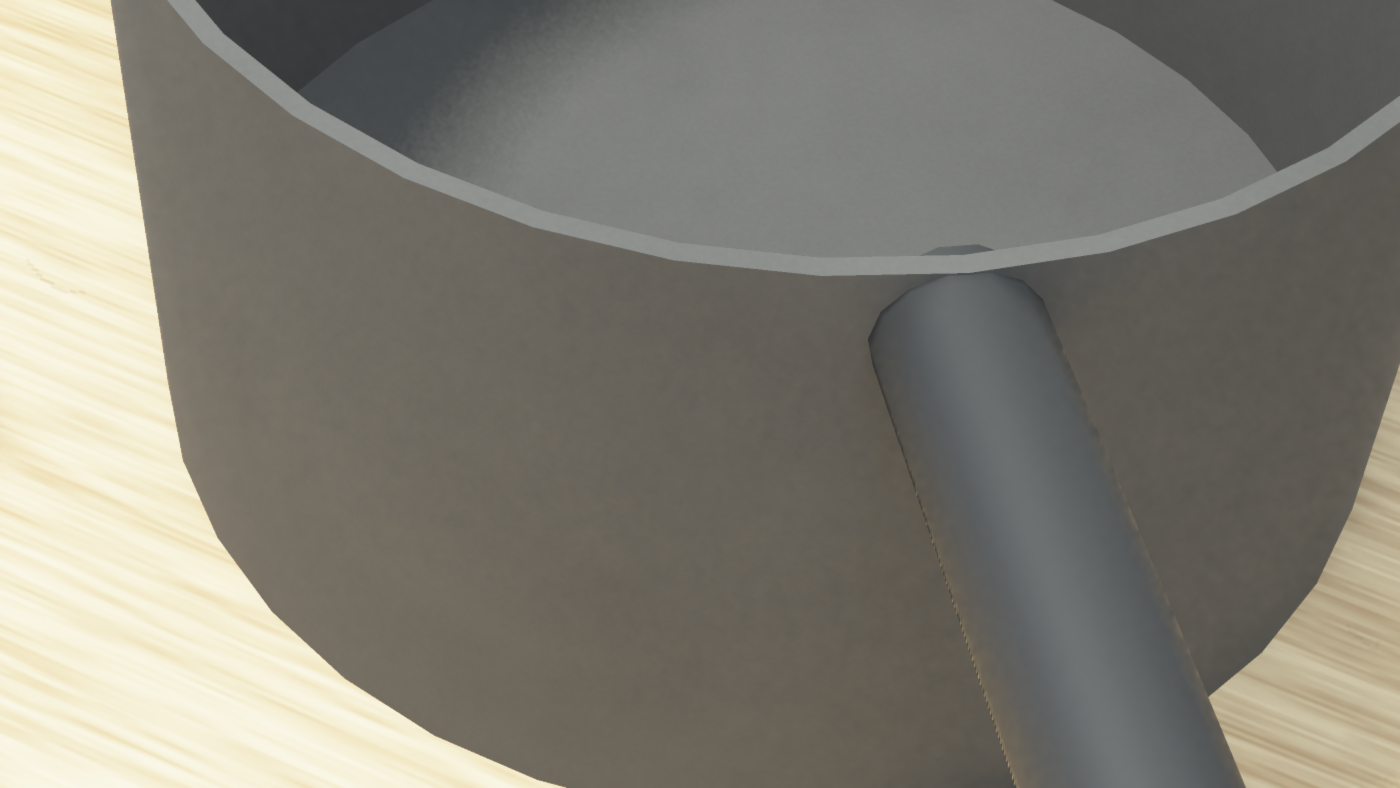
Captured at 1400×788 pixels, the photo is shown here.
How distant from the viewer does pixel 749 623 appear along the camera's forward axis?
0.449 m

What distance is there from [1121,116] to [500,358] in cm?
19.2

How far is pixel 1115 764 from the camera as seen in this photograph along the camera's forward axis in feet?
1.092

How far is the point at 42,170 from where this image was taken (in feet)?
1.860

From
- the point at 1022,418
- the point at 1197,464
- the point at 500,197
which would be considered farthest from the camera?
the point at 1197,464

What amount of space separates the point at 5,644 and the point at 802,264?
162 millimetres

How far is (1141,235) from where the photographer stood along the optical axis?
403 millimetres

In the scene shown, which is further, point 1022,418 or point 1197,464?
point 1197,464

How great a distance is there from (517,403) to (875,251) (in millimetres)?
143

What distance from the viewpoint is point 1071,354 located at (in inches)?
16.31

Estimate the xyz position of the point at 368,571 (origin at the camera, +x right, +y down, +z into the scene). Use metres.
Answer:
(-0.046, 0.025, 0.472)

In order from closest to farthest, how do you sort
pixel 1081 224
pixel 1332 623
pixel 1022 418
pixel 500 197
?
1. pixel 1022 418
2. pixel 500 197
3. pixel 1332 623
4. pixel 1081 224

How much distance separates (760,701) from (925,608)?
29 mm

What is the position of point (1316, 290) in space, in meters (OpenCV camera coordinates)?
(0.079, -0.013, 0.433)

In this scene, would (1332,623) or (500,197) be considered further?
(1332,623)

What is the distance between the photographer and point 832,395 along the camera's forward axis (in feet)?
1.356

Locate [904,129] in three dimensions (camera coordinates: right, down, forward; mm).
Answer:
(35, -45, 576)

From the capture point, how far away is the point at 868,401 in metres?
0.414

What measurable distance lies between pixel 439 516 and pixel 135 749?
0.069m

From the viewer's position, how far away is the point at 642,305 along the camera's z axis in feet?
1.328

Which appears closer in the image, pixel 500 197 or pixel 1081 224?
pixel 500 197

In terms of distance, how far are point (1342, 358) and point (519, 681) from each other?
0.121 meters

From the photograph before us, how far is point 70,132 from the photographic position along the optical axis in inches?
22.57
